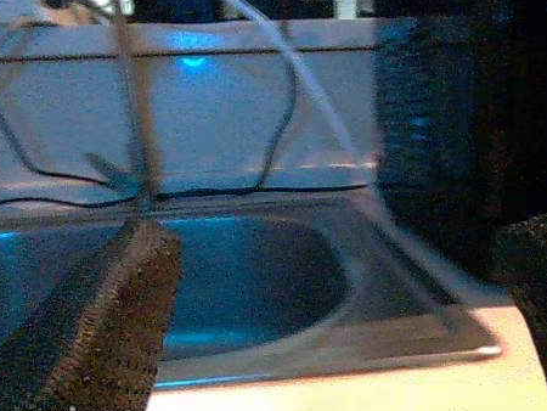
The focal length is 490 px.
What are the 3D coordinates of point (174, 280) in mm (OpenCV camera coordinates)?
(-19, 14, 97)

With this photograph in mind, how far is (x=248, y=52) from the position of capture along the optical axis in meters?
0.627

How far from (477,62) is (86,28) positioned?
0.483 meters

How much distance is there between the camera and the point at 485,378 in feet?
0.760

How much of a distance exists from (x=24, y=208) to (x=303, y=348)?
0.527 m

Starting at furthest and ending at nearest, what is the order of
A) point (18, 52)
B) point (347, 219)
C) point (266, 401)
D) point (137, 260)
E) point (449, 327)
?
point (18, 52), point (347, 219), point (449, 327), point (266, 401), point (137, 260)

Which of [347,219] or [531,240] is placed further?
[347,219]

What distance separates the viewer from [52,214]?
0.643 meters

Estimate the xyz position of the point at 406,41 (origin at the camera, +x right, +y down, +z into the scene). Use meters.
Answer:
(0.125, -0.153, 0.447)

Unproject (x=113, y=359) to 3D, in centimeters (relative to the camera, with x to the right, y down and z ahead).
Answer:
(-2.3, 2.2, 7.3)

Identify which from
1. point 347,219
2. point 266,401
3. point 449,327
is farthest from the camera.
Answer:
point 347,219

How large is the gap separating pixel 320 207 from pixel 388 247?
0.528 feet

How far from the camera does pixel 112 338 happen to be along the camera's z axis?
7.3 centimetres

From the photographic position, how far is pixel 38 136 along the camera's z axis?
2.164ft

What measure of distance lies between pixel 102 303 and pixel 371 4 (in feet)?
1.767

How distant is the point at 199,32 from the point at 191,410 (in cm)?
49.5

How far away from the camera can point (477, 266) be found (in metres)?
0.335

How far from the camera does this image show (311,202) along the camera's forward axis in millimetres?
614

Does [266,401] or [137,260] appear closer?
[137,260]

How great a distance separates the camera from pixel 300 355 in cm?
26.6

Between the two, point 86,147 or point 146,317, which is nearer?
point 146,317

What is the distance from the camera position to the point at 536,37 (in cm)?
30.6

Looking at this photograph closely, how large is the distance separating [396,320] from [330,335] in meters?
0.044
